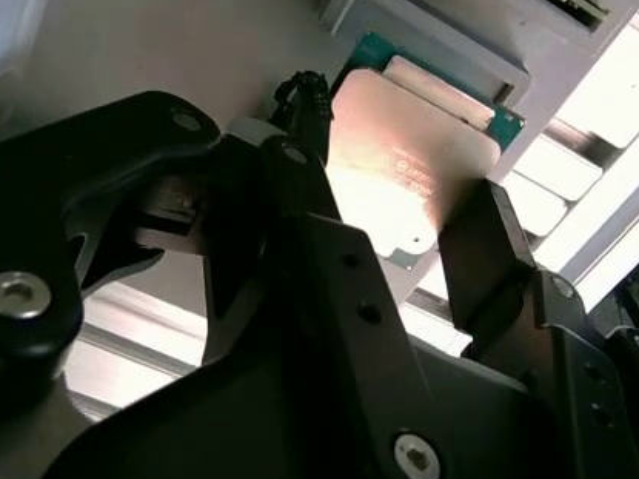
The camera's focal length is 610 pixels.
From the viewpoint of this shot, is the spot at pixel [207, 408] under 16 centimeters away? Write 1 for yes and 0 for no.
1
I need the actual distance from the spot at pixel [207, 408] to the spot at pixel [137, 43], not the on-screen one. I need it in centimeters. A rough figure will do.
roughly 13 centimeters
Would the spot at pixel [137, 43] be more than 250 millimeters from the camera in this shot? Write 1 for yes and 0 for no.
0
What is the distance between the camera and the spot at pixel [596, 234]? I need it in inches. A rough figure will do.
It's about 8 inches away.
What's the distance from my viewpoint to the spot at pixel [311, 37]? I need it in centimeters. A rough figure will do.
Looks like 17 centimeters.
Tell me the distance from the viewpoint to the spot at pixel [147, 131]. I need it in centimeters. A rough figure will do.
It's about 10 centimeters away.
